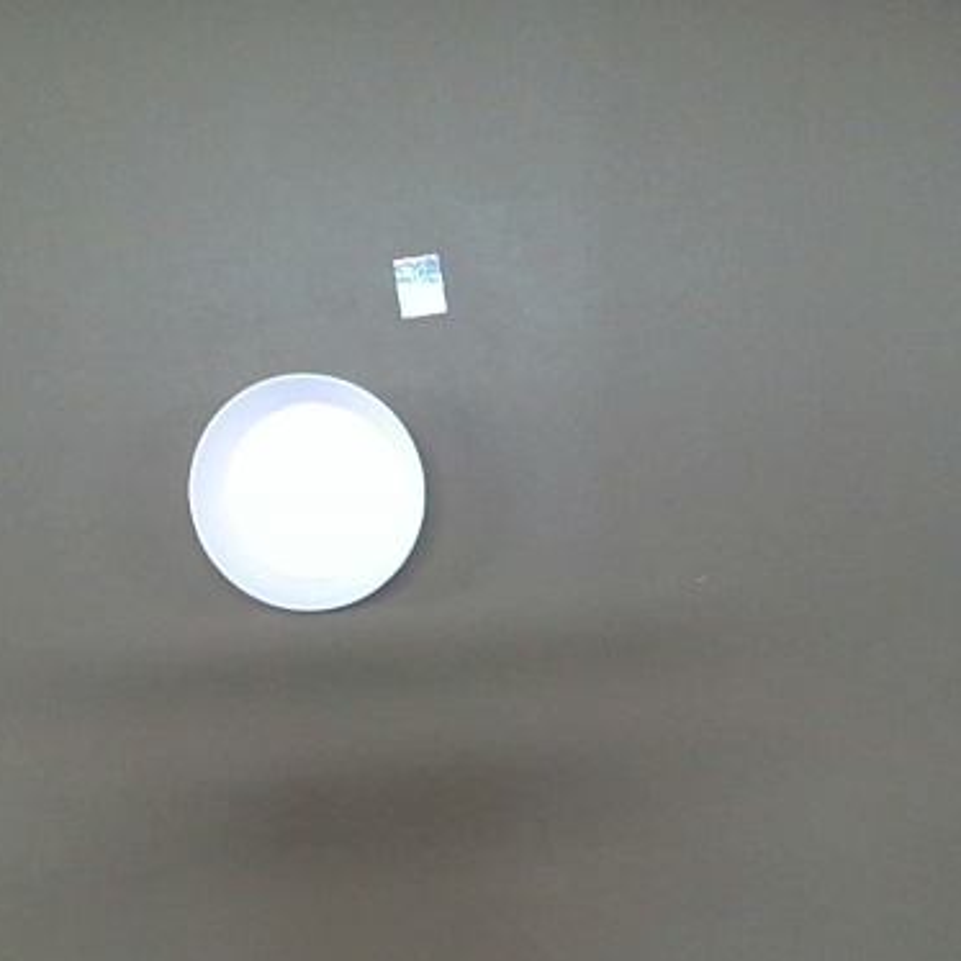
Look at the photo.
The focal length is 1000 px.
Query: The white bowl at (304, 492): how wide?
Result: 4.9 in
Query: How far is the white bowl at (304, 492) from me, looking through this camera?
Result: 21.4 in
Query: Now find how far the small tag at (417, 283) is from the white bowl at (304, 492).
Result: 4.9 in
